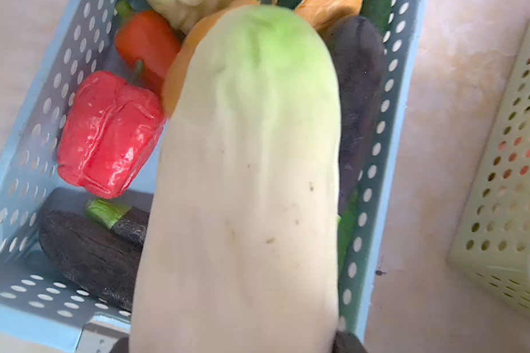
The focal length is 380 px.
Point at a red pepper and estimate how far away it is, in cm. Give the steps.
Position in the image: (115, 116)
Endpoints: (85, 188), (131, 84)
Apparent size = sqrt((131 - 85)^2 + (188 - 84)^2) = 114 px
Real size ≈ 6.7 cm
Distance = focal length * real size / apparent size = 380 * 6.7 / 114 = 22.3 cm
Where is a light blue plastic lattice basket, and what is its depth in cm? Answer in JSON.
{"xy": [12, 293], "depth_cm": 20.0}
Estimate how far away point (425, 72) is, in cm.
35.7
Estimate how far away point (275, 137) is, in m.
0.087
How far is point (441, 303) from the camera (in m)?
0.314
